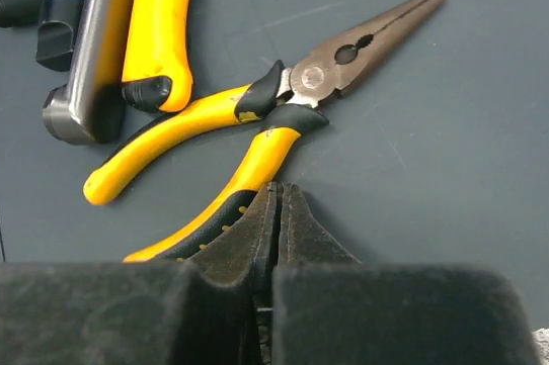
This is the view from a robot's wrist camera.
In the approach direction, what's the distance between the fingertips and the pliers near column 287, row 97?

1.2 inches

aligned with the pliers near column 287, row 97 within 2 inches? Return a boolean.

true

